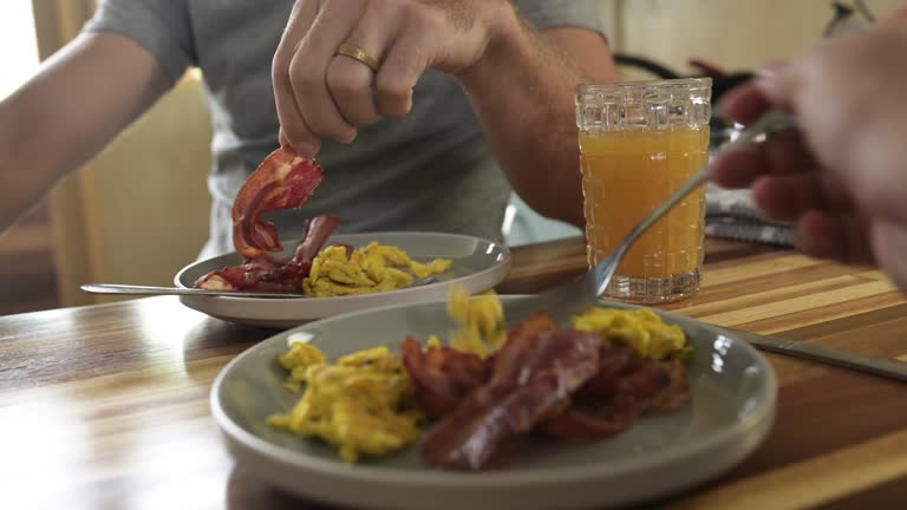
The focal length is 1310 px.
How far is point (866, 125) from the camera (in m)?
0.56
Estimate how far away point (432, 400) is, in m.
0.64
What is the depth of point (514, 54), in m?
1.16
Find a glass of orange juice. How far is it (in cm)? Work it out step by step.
Position in the image: (643, 180)
Opposite edges: (640, 83), (652, 302)
Size in the image = √((652 - 640)² + (302 - 83)²) = 219 px
Actual size ≈ 15.4 cm
Depth = focal length × actual size / size in the image = 1310 × 15.4 / 219 = 92.1 cm
